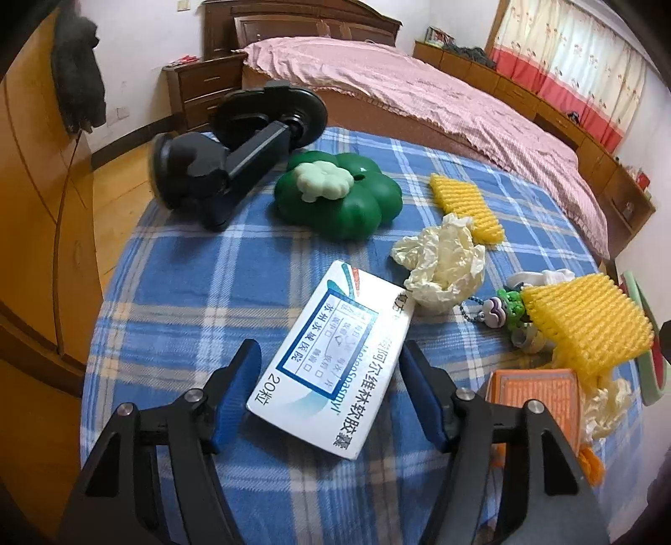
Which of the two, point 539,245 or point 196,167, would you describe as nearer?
point 196,167

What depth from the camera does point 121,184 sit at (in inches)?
38.88

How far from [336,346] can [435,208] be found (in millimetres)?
168

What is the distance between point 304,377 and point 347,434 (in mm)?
29

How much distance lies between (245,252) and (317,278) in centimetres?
5.1

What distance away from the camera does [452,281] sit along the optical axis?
0.120 m

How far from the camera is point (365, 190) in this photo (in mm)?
170

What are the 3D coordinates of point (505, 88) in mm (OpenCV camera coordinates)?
(1890, -2067, 1745)

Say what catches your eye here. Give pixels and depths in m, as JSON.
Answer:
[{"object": "blue plaid cloth", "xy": [176, 294], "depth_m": 0.135}, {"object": "green clover-shaped toy", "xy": [336, 197], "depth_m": 0.151}, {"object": "orange box", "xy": [542, 381], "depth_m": 0.076}, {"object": "white medicine box", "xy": [331, 356], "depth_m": 0.105}, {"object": "black phone holder", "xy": [235, 155], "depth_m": 0.152}]

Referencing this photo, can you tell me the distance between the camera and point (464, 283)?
0.385ft

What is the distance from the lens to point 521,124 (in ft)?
3.282

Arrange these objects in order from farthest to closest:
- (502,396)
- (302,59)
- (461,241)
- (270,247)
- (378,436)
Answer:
(302,59), (270,247), (461,241), (378,436), (502,396)

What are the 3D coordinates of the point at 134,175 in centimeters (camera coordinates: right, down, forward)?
(-110.3, -57.2, 103.9)

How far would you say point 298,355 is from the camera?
10.3 centimetres

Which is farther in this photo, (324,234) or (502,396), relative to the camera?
(324,234)

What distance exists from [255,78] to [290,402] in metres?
1.553

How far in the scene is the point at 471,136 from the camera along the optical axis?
63.4cm

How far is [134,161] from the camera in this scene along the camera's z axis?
1.114 meters
